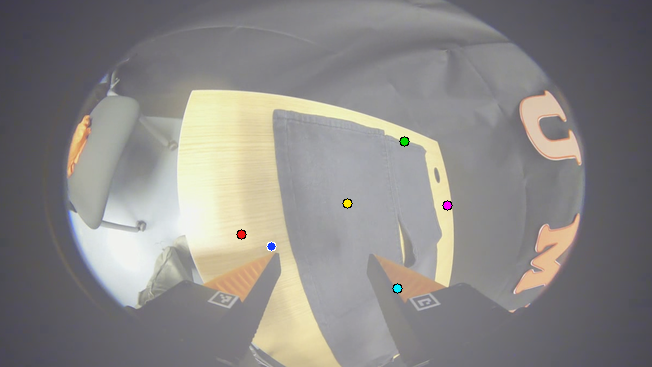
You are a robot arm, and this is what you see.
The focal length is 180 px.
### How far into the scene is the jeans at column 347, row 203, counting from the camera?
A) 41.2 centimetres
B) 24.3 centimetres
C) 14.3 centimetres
B

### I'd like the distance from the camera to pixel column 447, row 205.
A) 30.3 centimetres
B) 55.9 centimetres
B

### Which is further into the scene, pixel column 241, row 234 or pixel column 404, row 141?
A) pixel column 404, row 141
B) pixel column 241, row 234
A

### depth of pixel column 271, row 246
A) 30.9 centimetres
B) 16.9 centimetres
B

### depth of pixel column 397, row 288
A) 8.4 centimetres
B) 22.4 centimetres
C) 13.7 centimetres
A

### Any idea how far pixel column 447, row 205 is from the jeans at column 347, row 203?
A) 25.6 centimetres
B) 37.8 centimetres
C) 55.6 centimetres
C

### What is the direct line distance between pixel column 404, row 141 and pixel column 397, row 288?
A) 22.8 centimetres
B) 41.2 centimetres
B

